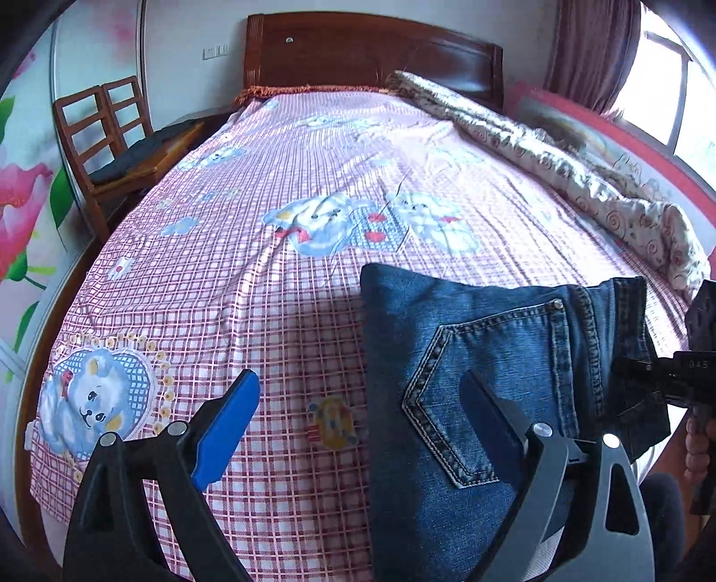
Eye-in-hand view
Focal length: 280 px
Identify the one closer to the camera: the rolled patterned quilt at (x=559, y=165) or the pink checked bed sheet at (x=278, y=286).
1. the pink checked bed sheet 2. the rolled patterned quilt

1

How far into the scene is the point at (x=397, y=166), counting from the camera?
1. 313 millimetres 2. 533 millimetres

2

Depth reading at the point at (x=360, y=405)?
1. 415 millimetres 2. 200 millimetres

2

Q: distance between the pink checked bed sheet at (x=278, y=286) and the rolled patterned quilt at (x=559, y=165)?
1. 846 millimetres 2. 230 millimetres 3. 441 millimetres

1

